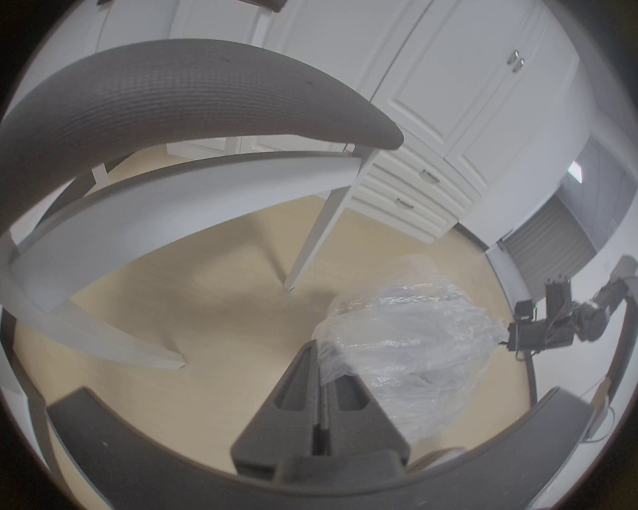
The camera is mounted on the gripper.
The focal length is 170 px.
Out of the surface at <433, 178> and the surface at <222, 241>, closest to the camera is the surface at <222, 241>.
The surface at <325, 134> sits 81 millimetres from the camera.
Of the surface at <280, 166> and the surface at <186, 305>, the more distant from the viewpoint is the surface at <186, 305>.
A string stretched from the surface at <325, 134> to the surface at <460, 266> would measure 1511 millimetres.
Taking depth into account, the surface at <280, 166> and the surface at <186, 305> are 408 millimetres apart.
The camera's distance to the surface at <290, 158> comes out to 115 millimetres.
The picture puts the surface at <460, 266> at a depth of 1104 millimetres.
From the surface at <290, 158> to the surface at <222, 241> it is 450 millimetres.
